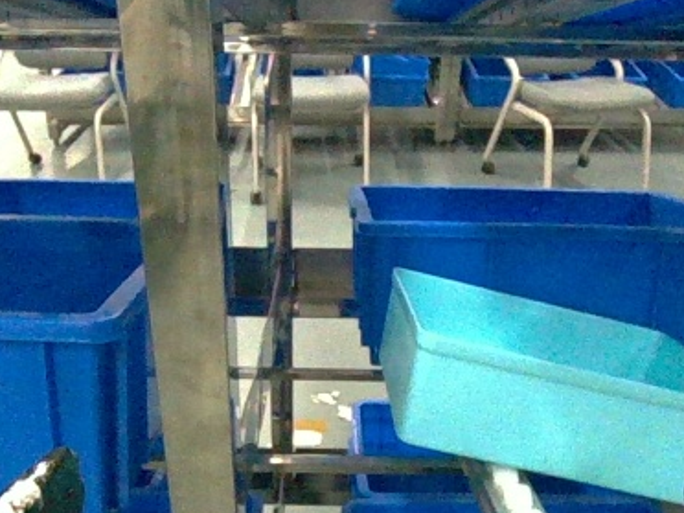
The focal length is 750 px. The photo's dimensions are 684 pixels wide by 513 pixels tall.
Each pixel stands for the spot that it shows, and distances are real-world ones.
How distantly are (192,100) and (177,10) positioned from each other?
3.6cm

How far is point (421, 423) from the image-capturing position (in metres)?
0.616

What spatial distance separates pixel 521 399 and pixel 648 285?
321 mm

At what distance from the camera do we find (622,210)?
1.152 metres

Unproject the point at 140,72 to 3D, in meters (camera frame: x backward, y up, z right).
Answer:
(-0.311, 0.076, -0.084)

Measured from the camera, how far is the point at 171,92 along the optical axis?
0.315 metres

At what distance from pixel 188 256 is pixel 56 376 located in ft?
0.583

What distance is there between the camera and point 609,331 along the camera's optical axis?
2.698 ft

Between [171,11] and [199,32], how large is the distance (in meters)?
0.013

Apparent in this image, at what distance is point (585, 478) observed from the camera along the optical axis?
62.7 cm

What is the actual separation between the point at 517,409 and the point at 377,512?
44.4cm

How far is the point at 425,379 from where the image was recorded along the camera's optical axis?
0.605 meters

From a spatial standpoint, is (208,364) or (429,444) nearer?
(208,364)

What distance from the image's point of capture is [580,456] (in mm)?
622

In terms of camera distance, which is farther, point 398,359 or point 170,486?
point 398,359

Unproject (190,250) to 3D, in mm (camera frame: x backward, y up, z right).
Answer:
(-343, 2, -70)

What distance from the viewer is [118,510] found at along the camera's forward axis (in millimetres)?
520

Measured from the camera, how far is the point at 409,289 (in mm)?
817

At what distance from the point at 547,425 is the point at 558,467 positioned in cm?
4.1

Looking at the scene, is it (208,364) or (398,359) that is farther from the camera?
(398,359)

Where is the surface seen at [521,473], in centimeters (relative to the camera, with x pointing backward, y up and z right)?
(-63.6, -18.9, 15.5)
